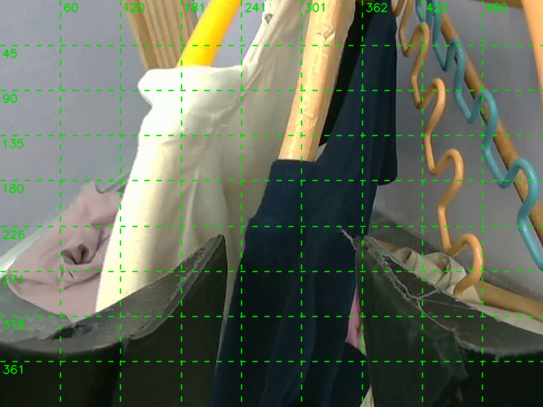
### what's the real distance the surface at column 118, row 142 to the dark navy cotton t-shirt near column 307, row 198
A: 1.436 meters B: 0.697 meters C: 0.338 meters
B

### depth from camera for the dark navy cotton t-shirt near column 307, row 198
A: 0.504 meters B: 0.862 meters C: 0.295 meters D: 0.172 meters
D

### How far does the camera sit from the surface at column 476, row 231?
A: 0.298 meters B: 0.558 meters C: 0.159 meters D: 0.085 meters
B

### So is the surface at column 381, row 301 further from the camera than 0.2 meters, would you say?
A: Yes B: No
B

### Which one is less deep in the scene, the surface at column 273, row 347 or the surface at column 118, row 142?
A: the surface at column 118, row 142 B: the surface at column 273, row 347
B

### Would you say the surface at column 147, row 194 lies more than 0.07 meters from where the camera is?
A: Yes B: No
A

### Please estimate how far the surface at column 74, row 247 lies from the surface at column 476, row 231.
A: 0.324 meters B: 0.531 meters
B

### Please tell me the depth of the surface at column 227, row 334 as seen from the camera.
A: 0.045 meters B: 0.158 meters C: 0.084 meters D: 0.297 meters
B

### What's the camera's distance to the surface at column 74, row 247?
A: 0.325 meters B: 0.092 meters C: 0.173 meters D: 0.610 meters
D

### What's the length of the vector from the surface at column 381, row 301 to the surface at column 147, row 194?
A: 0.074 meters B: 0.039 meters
A

